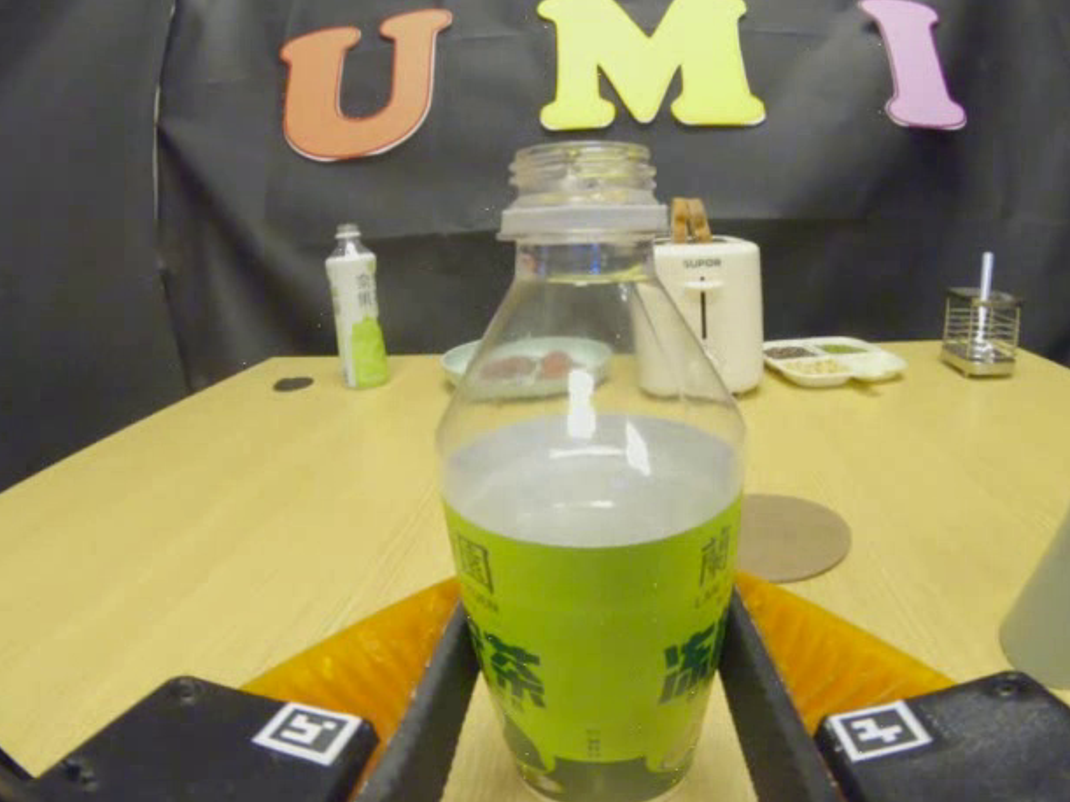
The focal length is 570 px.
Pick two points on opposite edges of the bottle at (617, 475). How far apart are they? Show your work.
Actual span ≈ 5.8 cm
Edges: (444, 495), (744, 461)
Span in pixels = √((744 − 444)² + (495 − 461)²) = 302 px
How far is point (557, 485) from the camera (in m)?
0.096
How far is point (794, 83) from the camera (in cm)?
73.2
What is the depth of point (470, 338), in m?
0.827
